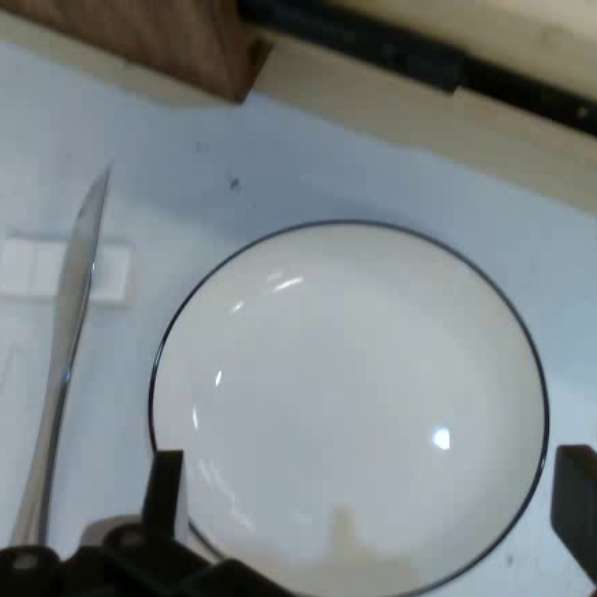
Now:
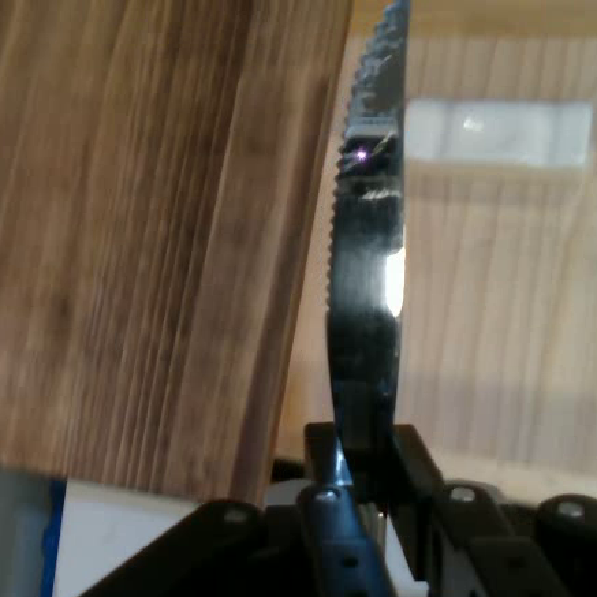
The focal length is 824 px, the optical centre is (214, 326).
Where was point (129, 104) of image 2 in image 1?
out of view
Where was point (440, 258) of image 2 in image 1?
out of view
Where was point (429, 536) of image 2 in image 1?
on the gripper
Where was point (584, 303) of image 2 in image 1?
out of view
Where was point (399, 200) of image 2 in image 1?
moved
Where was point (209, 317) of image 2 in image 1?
out of view
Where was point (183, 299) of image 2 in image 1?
out of view
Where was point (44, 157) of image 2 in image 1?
out of view
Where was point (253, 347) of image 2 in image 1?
out of view
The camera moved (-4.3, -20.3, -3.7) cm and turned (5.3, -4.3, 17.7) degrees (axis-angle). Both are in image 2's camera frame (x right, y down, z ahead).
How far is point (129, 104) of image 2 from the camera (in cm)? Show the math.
Same point in image 1: out of view, so can't triangulate
Depth: about 45.8 cm
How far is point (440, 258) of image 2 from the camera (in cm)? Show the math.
Same point in image 1: out of view, so can't triangulate
Depth: about 49.6 cm
